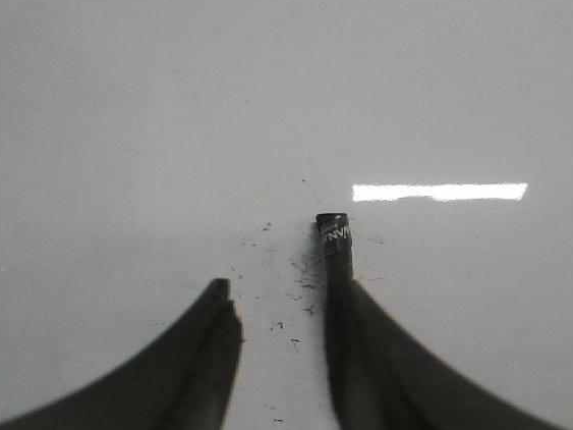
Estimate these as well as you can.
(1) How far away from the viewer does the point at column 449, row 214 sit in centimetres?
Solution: 33.8 centimeters
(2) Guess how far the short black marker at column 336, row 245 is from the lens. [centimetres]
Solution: 32.4 centimeters
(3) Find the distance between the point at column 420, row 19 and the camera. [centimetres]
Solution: 33.6 centimeters
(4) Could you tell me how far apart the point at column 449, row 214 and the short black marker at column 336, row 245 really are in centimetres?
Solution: 8.1 centimeters
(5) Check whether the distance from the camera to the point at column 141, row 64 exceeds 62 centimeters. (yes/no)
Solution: no
